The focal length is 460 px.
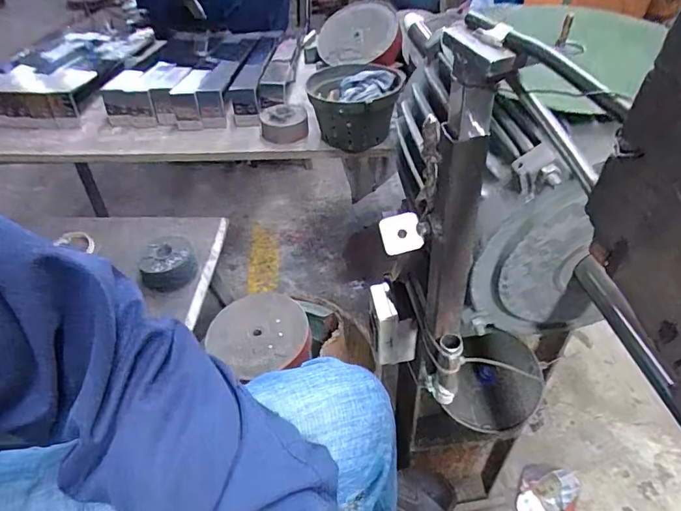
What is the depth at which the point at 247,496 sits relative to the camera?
0.27m

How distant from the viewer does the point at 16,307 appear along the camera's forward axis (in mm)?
244

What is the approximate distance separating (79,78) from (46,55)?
209mm

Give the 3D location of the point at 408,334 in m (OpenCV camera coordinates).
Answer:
(0.086, 0.099, 0.576)

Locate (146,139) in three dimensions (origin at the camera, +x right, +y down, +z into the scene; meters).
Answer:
(-0.409, -0.245, 0.970)

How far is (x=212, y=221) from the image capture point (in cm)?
93.9

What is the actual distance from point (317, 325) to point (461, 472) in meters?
0.47

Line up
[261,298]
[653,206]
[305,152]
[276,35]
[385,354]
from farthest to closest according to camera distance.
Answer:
[276,35] > [305,152] > [261,298] > [385,354] > [653,206]

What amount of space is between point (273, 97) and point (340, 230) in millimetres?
761

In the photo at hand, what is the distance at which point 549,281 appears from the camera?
37.1 centimetres

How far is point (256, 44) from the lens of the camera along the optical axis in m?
1.38

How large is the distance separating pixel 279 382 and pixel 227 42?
1.26 meters

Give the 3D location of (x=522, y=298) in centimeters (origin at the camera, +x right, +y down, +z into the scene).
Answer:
(15.3, 3.6, 38.5)

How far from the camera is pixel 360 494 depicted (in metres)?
0.39

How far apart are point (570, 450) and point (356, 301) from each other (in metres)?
0.71

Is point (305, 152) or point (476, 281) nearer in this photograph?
point (476, 281)

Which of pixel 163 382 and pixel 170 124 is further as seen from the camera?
pixel 170 124

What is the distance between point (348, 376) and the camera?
0.38 m

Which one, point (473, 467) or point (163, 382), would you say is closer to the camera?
point (163, 382)

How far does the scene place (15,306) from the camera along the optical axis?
0.796 feet

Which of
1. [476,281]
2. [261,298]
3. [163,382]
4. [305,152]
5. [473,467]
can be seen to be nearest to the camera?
[163,382]

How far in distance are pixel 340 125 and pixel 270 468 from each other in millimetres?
690

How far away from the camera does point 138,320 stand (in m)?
0.31
